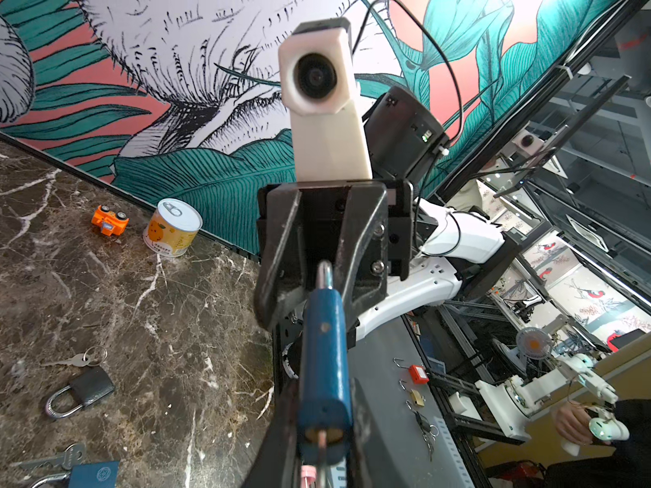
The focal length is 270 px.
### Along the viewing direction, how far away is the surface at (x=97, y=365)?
It's about 30.7 cm away.

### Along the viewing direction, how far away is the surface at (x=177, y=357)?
It's about 37.4 cm away.

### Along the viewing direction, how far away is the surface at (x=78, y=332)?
It's about 31.6 cm away.

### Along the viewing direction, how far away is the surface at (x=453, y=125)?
It's about 62.9 cm away.

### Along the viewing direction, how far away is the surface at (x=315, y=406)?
It's about 6.5 cm away.

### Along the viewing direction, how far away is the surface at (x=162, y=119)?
It's about 50.7 cm away.

